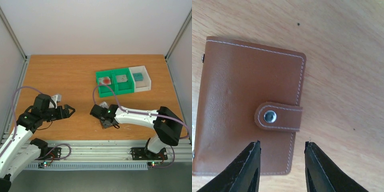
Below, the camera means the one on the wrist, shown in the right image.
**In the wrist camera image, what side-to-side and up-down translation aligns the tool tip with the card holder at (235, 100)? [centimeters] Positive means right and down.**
[-3.6, -1.8]

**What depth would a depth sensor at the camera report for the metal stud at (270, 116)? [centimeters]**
12.0

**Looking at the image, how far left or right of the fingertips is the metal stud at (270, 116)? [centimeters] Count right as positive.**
-0.9

